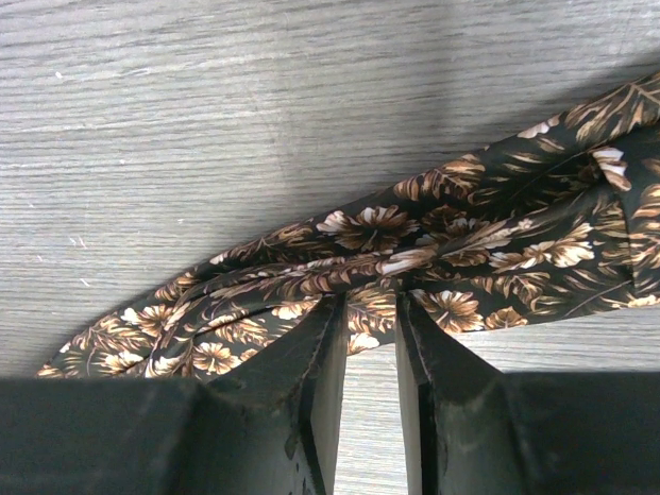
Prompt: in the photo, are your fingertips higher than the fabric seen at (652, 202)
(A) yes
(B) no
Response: (B)

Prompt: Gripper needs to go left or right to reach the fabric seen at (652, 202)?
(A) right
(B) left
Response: (A)

